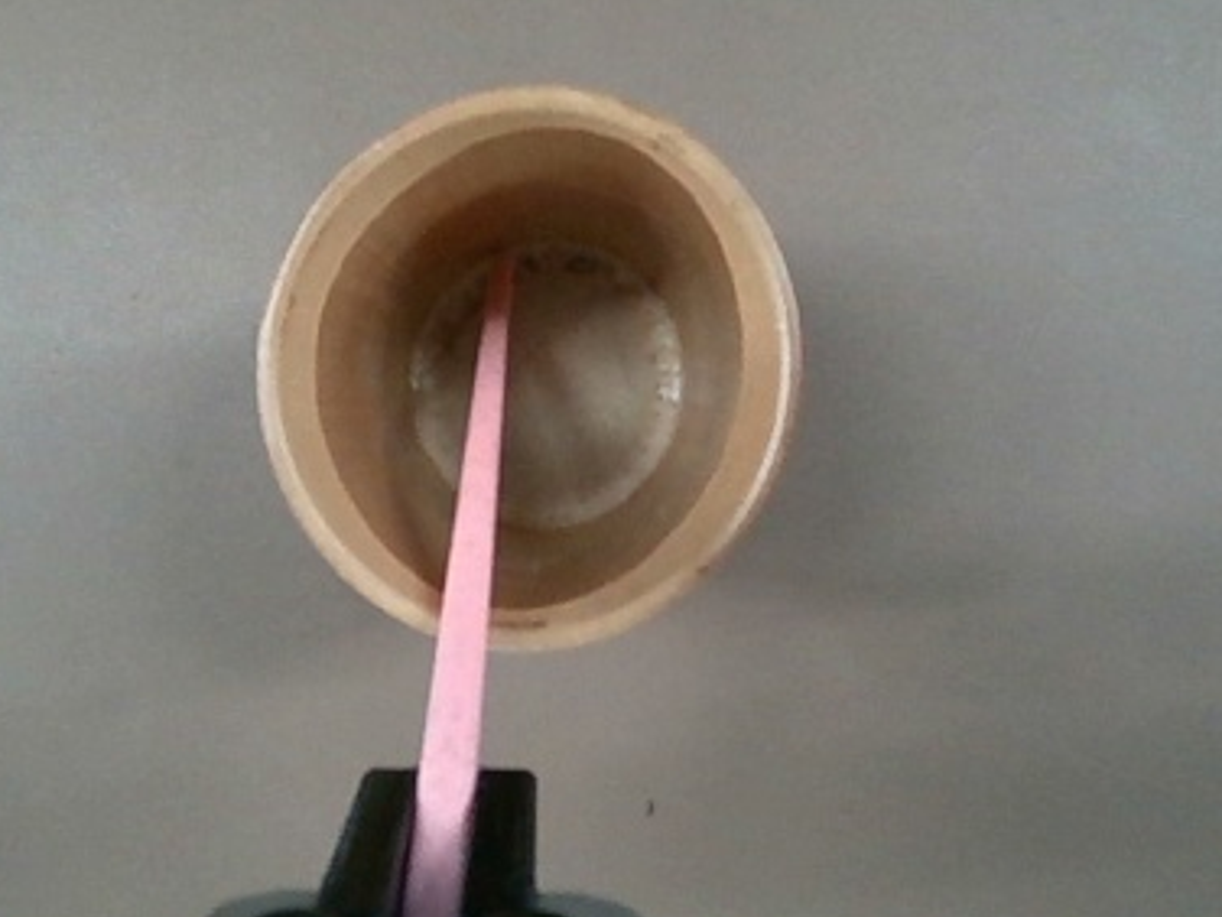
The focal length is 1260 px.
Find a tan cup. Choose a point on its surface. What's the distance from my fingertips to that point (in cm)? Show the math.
Where the fingertips would meet: pixel (451, 850), depth ≈ 16.4 cm
Tan cup: pixel (651, 385), depth ≈ 30.2 cm
Ahead = object depth - fingertip depth = 30.2 - 16.4 = 13.8 cm
Right of the fingertips ≈ 3.9 cm
Down from the fingertips ≈ -6.1 cm
Total distance = √(ahead² + right² + down²) = √(13.8² + 3.9² + (-6.1)²) = 15.6 cm
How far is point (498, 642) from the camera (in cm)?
19.1
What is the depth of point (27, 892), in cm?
31.6
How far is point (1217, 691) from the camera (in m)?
0.30
